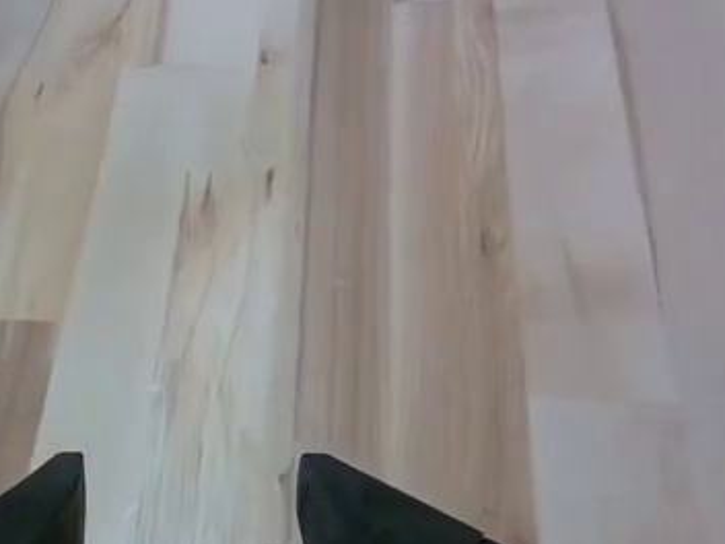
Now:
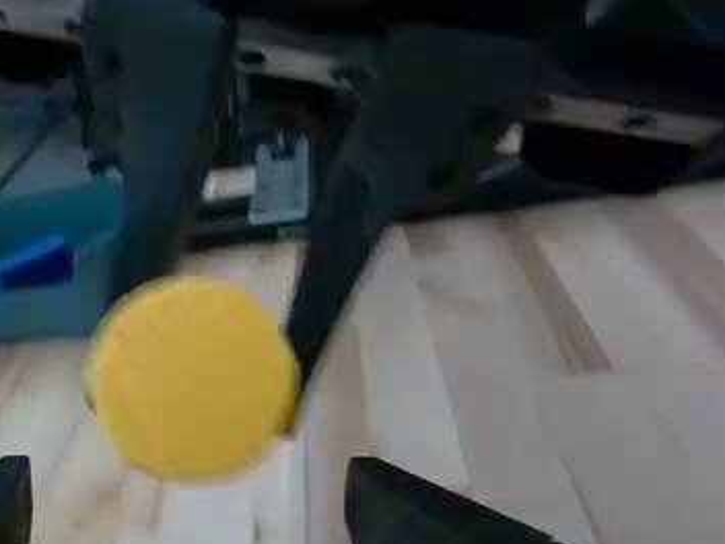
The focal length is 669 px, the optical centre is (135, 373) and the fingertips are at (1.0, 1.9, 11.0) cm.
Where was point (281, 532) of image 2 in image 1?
[288, 54]
